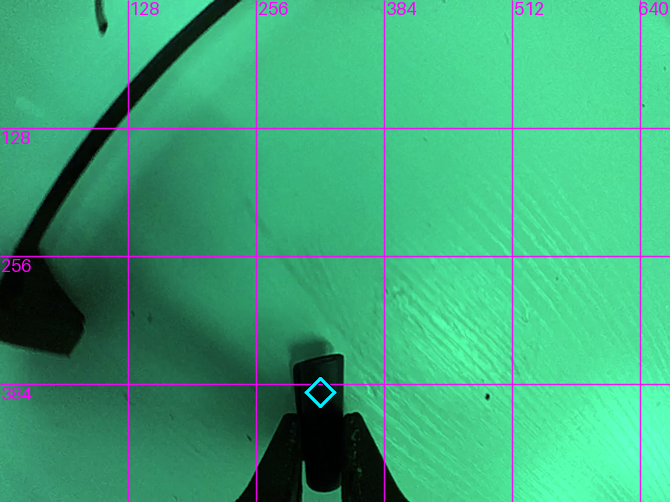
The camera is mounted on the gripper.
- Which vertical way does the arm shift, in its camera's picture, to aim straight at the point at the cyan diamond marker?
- Up
